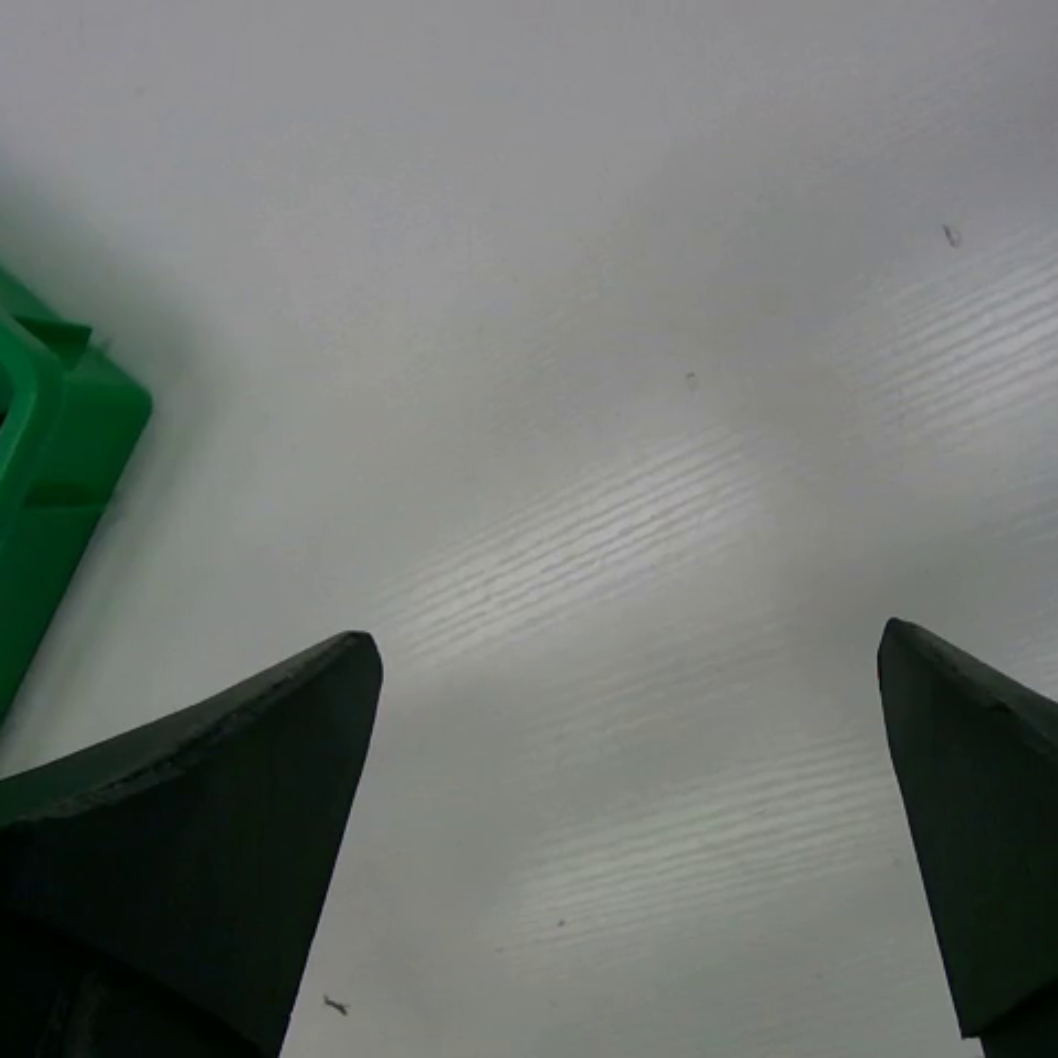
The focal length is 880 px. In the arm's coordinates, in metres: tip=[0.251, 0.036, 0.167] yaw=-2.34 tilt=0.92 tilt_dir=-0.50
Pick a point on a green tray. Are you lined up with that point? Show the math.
Green tray: pixel (23, 364)
Where the gripper would land if it went straight down: (787, 592)
Gap right in the picture ≈ -0.260 m
Gap up in the picture ≈ 0.084 m
Picture right, in the arm's axes = (cos(yaw), sin(yaw)) = (cos(-2.34), sin(-2.34)) = (-0.696, -0.718)
Picture up, in the arm's axes = (-sin(yaw), cos(yaw)) = (0.718, -0.696)
Move = gap right × picture right + gap up × picture up = -0.260 × (-0.696, -0.718) + 0.084 × (0.718, -0.696) = (0.241, 0.128) m
Target = tip + move = (0.251, 0.036) + (0.241, 0.128) = (0.492, 0.164) m
Distance to move = √(0.241² + 0.128²) = 0.273 m
Lined up (within 0.02 m)? 0.273 ≥ 0.02, so no
